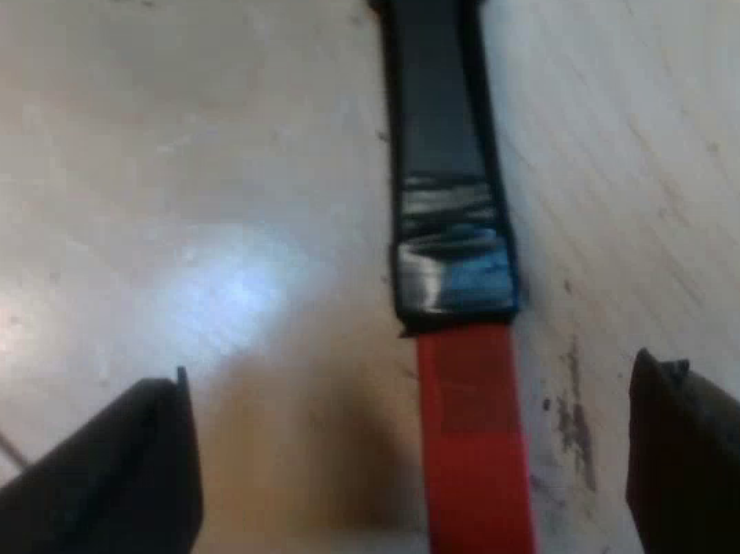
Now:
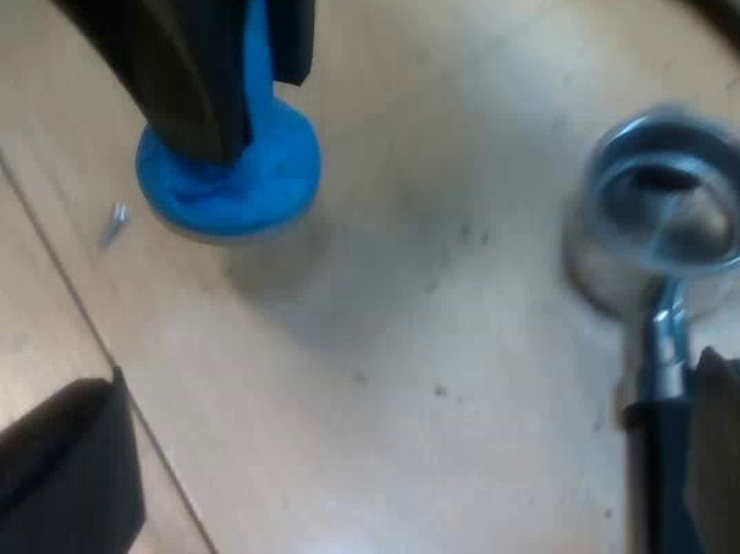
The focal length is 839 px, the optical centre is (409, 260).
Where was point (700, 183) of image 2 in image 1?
out of view
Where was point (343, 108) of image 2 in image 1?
out of view
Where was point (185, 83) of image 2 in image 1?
out of view
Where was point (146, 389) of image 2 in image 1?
out of view
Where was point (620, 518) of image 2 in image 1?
[383, 143]
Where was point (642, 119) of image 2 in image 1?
out of view
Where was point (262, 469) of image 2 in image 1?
out of view
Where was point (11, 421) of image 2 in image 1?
out of view
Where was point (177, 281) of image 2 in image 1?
out of view
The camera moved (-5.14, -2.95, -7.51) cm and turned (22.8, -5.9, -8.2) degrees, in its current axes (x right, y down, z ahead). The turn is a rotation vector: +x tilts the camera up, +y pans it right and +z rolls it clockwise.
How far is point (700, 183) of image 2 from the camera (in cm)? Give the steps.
In image 1: out of view, so can't triangulate
Estimated depth ≈ 27.8 cm
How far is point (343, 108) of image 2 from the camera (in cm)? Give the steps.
In image 1: out of view, so can't triangulate
Estimated depth ≈ 30.5 cm
